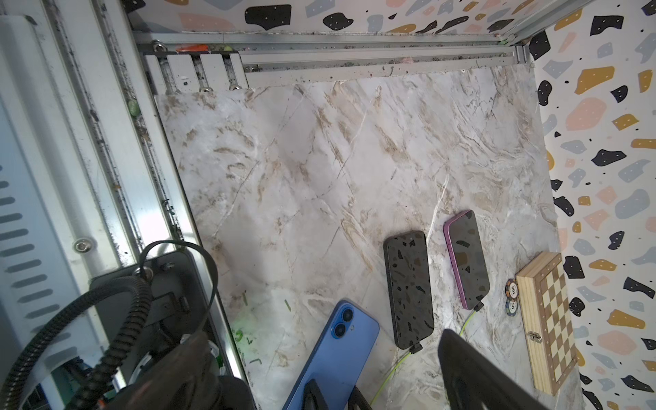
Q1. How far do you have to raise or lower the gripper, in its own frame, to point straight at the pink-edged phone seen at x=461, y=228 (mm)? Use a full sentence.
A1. The up/down move of the end effector in its own frame that lines it up with the pink-edged phone seen at x=461, y=228 is 96 mm down.

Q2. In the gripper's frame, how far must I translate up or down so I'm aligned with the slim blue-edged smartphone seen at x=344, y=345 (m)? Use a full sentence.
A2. For the arm to point straight at the slim blue-edged smartphone seen at x=344, y=345, its up/down shift in the gripper's frame is 0.16 m down.

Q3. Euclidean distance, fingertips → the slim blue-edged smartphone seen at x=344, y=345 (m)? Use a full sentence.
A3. Right now, the slim blue-edged smartphone seen at x=344, y=345 is 0.20 m from the gripper tips.

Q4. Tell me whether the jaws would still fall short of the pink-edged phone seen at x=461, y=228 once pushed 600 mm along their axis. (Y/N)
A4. N

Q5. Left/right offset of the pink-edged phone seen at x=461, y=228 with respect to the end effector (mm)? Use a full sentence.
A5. Seen from the wrist camera, the pink-edged phone seen at x=461, y=228 is offset from the fingertips by 217 mm to the right.

